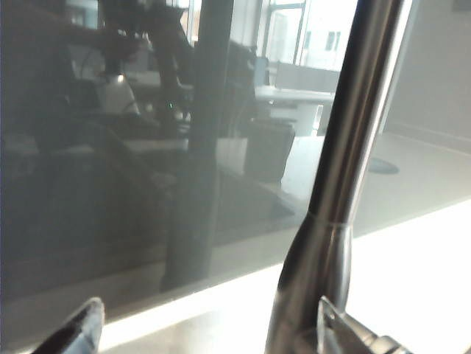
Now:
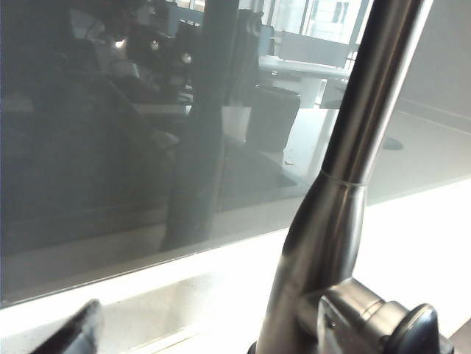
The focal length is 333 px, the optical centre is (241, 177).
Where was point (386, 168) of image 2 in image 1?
[379, 197]
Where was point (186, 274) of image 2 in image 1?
[185, 316]
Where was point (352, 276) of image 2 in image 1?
[345, 312]
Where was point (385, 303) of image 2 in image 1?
[378, 338]
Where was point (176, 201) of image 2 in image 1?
[174, 244]
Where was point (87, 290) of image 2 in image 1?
hidden
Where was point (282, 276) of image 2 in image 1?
[278, 315]
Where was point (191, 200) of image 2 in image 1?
[188, 243]
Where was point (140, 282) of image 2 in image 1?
[140, 326]
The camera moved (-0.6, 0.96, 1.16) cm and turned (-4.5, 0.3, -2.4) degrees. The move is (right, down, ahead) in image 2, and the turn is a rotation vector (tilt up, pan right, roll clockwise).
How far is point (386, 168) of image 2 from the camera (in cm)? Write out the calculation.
Match in image 1: (379, 197)
Lens distortion: small
Without the rotation = (379, 197) rotated by (4.5, -0.3, 2.4) degrees = (376, 177)
Parallax in x = 376 - 386 = -10 px
Pixels from centre = 376 - 241 = 135 px
Depth = (focal length · move right - pixels from centre · move ahead) / parallax = (333 · (-0.6) - 135 · 1.16) / (-10) = (-199.8 - 156.6) / (-10) = -356.4 / (-10) = 35.6 cm
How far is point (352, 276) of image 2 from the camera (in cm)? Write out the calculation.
Match in image 1: (345, 312)
Lens distortion: small
Without the rotation = (345, 312) rotated by (4.5, -0.3, 2.4) degrees = (335, 286)
Parallax in x = 335 - 352 = -17 px
Pixels from centre = 335 - 241 = 94 px
Depth = (focal length · move right - pixels from centre · move ahead) / parallax = (333 · (-0.6) - 94 · 1.16) / (-17) = (-199.8 - 109.04) / (-17) = -308.84 / (-17) = 18.2 cm
